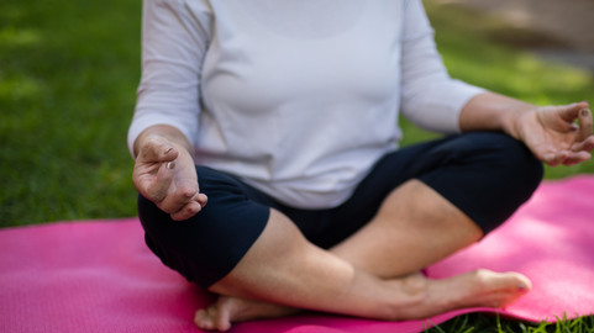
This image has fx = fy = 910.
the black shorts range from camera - 1.36 m
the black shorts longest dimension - 0.64 m
